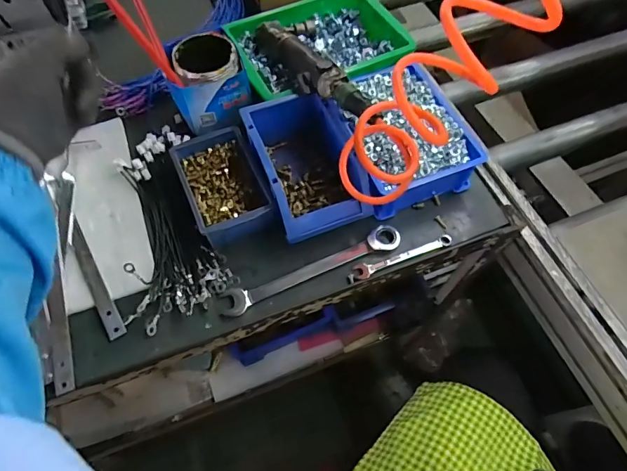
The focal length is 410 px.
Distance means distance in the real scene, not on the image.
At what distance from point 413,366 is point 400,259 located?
2.360 feet

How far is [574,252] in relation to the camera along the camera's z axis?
1.714ft

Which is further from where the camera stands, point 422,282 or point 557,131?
point 422,282

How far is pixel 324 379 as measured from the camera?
1203 millimetres

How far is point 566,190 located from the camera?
84.8 centimetres

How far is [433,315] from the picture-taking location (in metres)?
0.859

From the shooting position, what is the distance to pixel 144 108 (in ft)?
2.020

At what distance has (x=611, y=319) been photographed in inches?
19.03

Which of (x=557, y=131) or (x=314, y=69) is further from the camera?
(x=557, y=131)

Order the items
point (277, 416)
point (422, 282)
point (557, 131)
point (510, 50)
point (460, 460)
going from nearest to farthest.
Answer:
point (460, 460) → point (557, 131) → point (422, 282) → point (277, 416) → point (510, 50)

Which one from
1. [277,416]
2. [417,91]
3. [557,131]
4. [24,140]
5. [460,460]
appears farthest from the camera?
[277,416]

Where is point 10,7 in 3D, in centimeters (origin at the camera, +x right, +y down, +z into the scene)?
(-36.8, -27.7, 50.0)

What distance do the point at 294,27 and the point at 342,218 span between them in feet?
1.113

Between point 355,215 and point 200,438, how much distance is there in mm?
809

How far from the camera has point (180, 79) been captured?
521 millimetres

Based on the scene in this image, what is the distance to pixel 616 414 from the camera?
0.479m

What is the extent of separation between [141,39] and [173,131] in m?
0.146

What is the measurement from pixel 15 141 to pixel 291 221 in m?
0.271

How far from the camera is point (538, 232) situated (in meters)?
0.544

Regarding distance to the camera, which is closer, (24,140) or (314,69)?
(24,140)

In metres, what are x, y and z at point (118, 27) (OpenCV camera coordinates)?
(-0.386, -0.412, 0.814)

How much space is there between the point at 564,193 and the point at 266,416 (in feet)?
2.987

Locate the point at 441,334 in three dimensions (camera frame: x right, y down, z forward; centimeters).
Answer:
(33.3, 25.7, 107.4)
